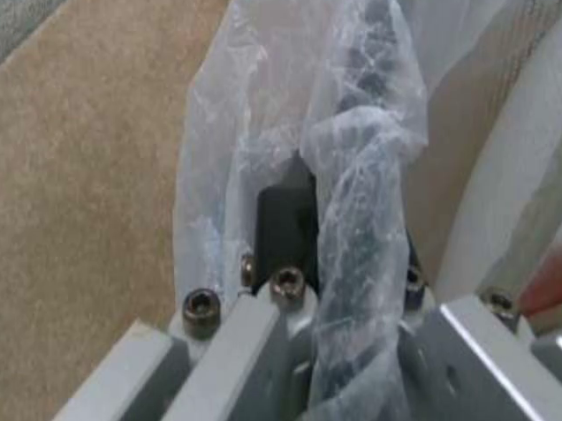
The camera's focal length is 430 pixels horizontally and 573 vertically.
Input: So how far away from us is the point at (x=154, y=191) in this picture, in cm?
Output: 46.2cm
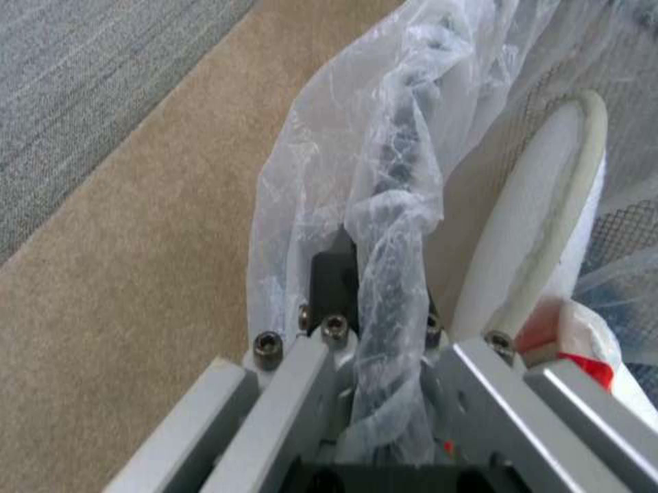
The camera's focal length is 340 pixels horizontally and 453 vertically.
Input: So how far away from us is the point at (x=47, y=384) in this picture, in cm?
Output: 33.6cm
